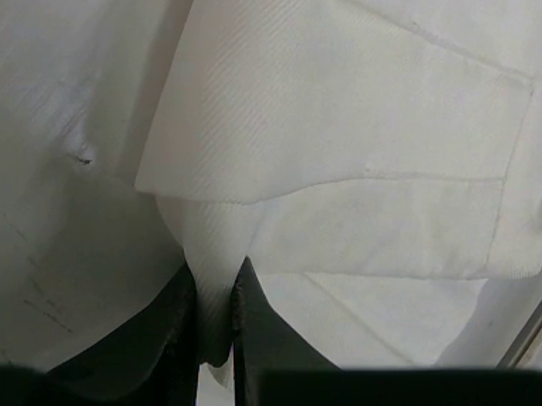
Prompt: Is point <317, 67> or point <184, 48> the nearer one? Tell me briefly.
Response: Point <184, 48> is nearer.

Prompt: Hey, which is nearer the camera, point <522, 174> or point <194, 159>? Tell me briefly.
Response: That would be point <194, 159>.

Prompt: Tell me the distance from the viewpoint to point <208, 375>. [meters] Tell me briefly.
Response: Roughly 0.113 metres from the viewpoint.

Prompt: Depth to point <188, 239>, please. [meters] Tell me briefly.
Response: 0.135 metres.

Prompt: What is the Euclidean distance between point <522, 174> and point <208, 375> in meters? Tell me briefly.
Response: The distance is about 0.182 metres.

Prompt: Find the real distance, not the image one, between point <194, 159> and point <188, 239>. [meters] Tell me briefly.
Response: Roughly 0.021 metres.

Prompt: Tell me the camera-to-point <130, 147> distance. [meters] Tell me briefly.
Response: The depth is 0.123 metres.

